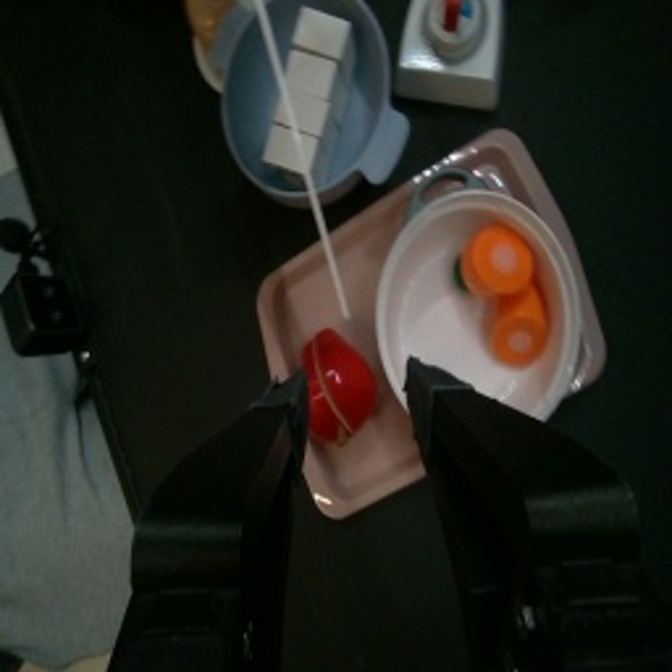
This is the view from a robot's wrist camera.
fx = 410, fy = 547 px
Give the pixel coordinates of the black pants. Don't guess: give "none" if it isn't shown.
none

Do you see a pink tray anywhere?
Yes.

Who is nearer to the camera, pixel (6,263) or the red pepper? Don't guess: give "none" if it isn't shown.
The red pepper, I think.

